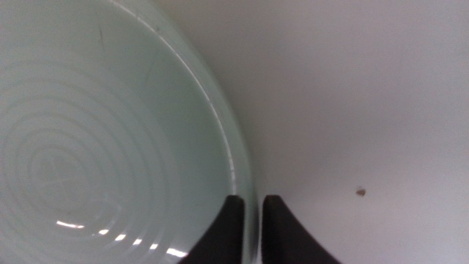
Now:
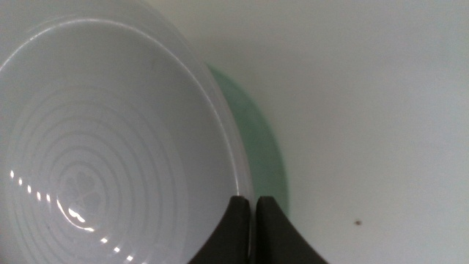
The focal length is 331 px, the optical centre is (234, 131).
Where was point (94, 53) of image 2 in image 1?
out of view
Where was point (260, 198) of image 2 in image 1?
on the gripper
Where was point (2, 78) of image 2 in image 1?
out of view
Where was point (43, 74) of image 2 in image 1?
out of view
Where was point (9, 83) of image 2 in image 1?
out of view
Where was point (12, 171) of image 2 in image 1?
out of view
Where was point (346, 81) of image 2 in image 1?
out of view
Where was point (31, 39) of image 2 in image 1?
out of view
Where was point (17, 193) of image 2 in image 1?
out of view
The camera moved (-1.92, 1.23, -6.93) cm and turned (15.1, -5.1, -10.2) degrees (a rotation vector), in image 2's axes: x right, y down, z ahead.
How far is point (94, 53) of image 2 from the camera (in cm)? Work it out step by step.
Same point in image 1: out of view, so can't triangulate
Depth by eye ≈ 16.6 cm
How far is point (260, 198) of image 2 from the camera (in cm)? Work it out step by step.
Same point in image 1: it moves with the camera, so can't triangulate
Depth by eye ≈ 11.6 cm
